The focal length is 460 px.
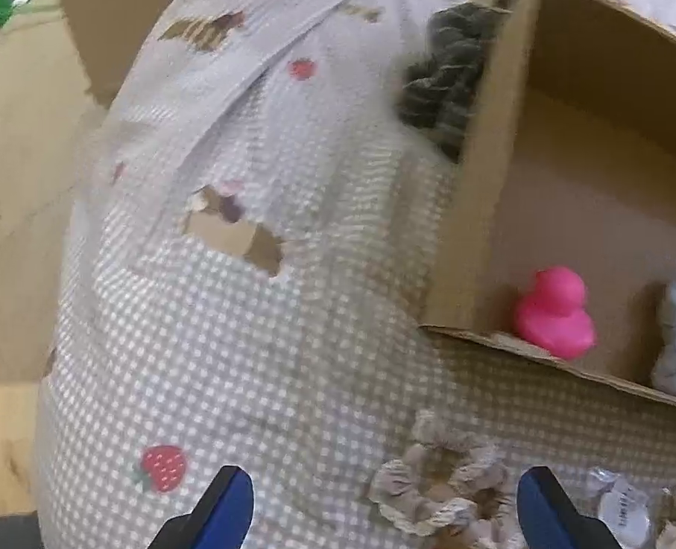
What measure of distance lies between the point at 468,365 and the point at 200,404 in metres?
0.140

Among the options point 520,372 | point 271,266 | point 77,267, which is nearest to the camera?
point 520,372

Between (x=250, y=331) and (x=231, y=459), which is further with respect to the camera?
(x=250, y=331)

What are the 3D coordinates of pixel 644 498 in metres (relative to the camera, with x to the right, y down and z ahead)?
(0.175, 0.123, 0.197)

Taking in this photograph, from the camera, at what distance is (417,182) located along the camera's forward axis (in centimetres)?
29.2

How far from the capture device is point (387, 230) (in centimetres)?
27.3

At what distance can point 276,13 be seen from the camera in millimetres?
368

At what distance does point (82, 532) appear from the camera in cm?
17.9

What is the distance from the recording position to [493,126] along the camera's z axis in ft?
0.634

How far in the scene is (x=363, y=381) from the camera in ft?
0.723

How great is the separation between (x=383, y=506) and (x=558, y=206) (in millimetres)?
206

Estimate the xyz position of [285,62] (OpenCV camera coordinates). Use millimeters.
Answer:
(-45, -172, 341)

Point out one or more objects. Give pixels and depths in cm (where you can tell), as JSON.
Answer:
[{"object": "small plastic packet", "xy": [617, 505], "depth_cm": 19.4}, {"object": "dark striped cloth", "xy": [446, 55], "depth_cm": 29.6}, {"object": "pink rubber duck", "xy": [553, 311], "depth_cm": 22.5}, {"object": "open cardboard box", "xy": [468, 192]}, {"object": "lace scrunchie", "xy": [442, 495]}]

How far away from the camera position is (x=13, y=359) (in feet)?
2.504

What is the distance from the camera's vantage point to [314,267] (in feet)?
0.840

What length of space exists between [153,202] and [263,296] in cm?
10.5

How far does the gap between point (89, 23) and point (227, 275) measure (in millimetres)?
800

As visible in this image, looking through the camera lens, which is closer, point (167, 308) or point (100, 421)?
point (100, 421)
